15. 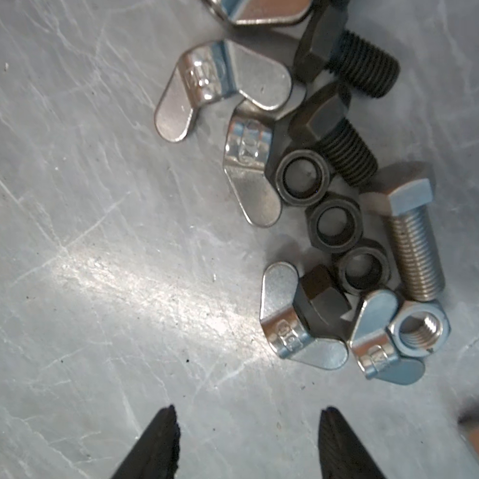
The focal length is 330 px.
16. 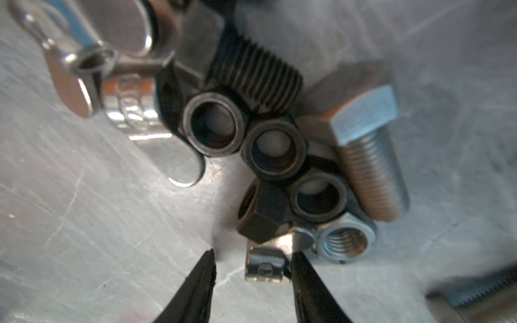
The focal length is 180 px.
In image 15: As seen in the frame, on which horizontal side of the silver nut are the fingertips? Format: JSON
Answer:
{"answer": "left"}
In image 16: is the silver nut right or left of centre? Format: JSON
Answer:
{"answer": "right"}
